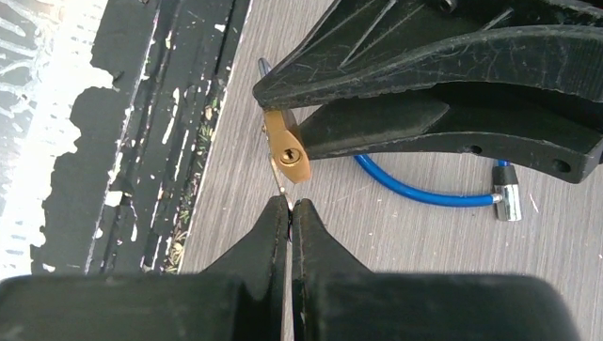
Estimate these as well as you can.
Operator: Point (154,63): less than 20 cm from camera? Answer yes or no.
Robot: No.
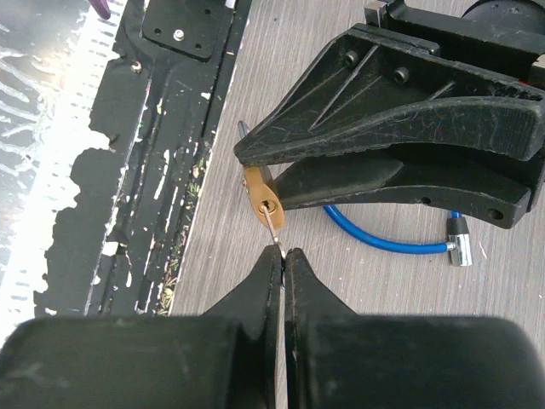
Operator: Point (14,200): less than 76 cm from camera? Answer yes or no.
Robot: Yes.
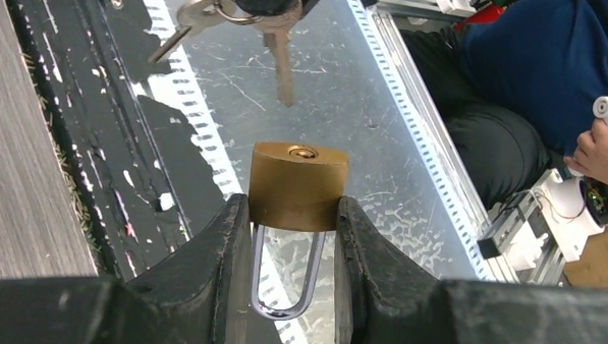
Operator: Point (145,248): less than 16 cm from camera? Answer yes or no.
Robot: No.
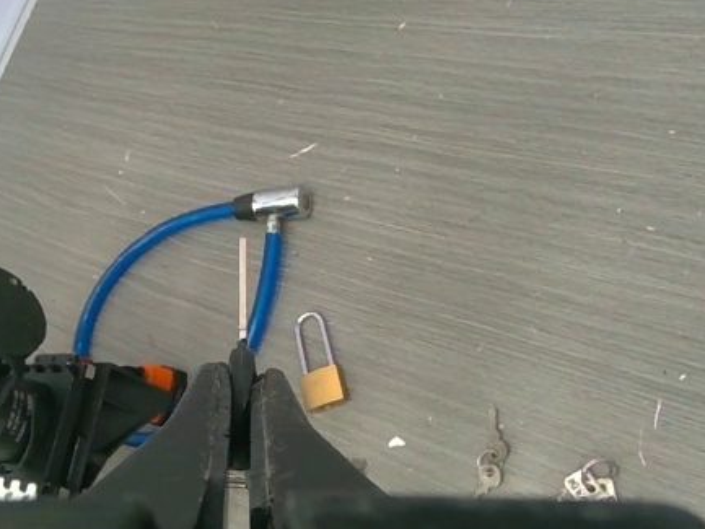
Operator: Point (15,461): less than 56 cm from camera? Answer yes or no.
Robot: Yes.
